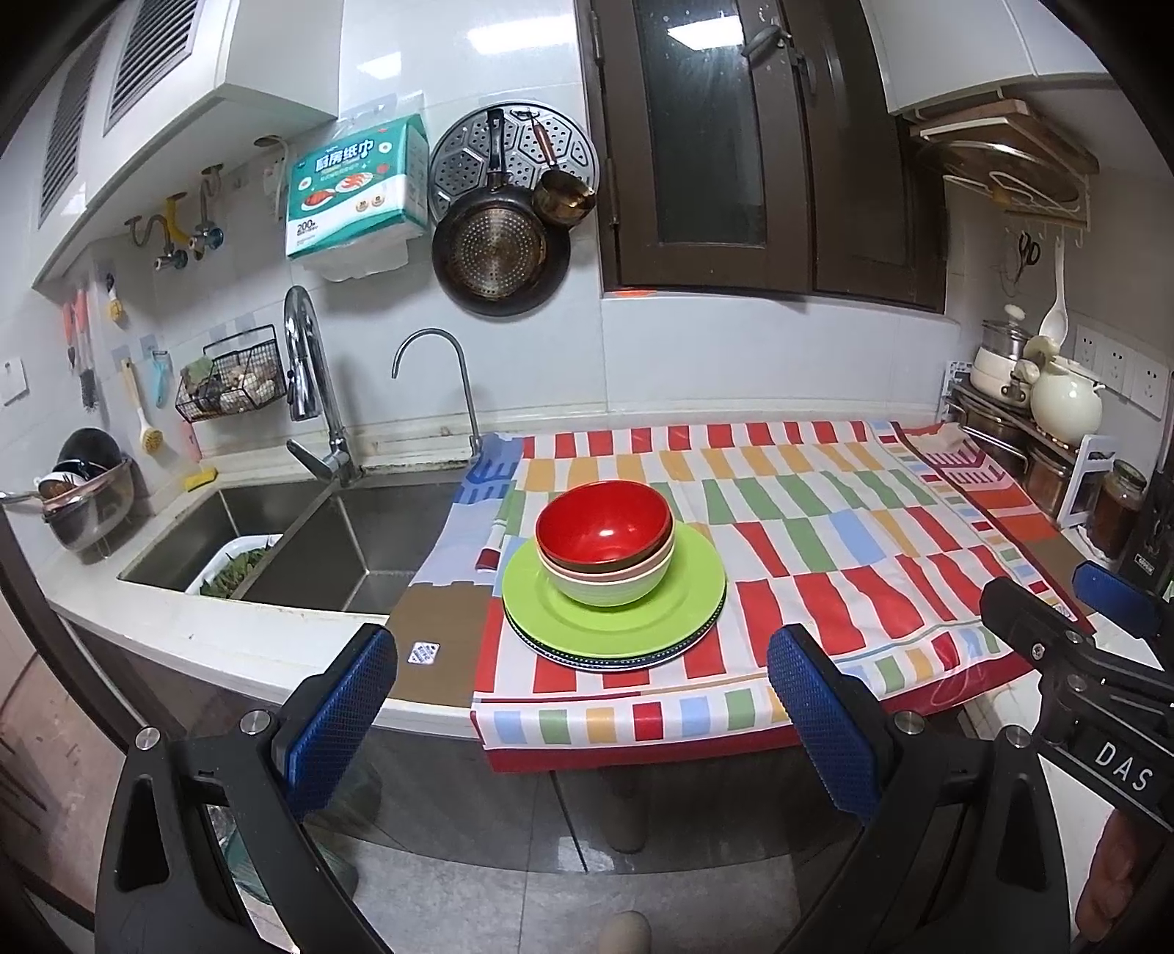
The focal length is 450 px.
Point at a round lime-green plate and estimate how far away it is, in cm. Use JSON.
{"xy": [642, 627], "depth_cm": 39.0}
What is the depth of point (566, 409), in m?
0.807
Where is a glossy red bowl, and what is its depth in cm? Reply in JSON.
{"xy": [609, 525], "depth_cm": 44.8}
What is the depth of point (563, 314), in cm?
72.0
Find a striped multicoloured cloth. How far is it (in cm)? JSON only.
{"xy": [841, 534], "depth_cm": 49.6}
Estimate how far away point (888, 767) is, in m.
0.055
